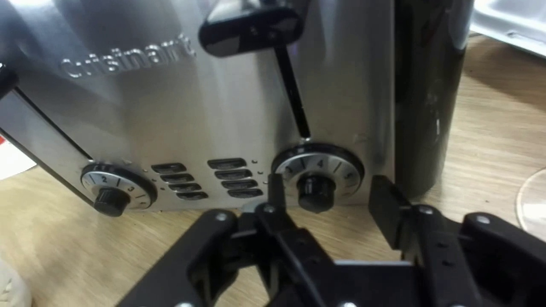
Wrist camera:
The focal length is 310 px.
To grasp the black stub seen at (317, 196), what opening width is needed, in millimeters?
18 millimeters
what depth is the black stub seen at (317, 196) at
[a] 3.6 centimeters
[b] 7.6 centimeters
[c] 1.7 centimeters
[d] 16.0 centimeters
d
